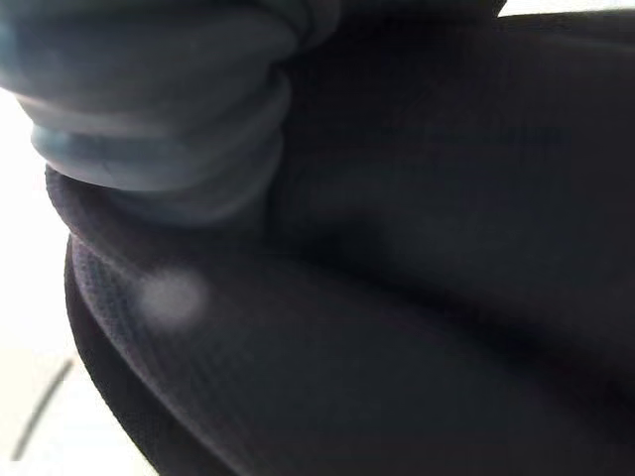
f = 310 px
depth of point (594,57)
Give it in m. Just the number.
0.067
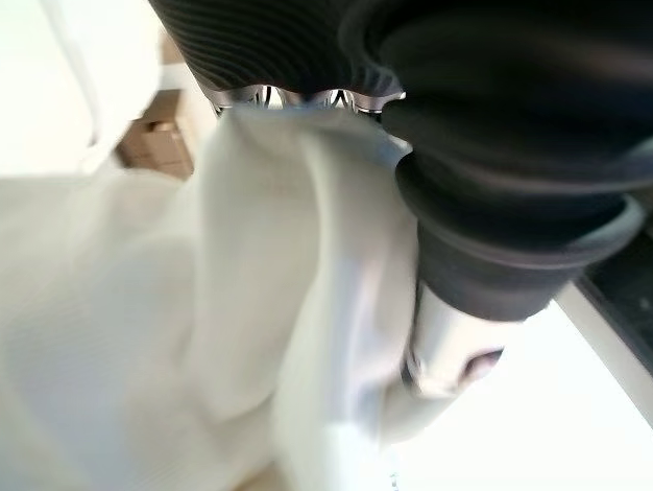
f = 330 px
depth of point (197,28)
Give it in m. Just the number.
0.077
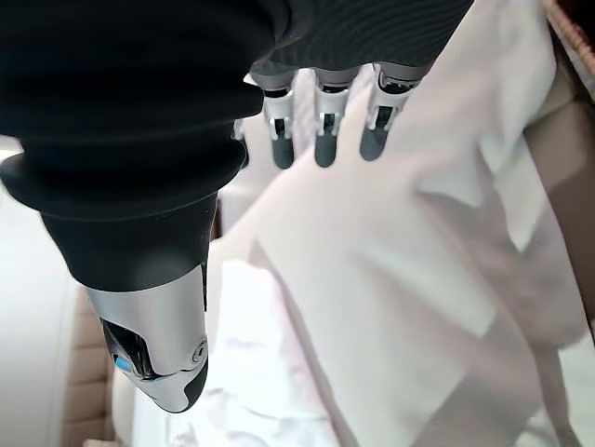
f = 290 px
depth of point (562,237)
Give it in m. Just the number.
0.299
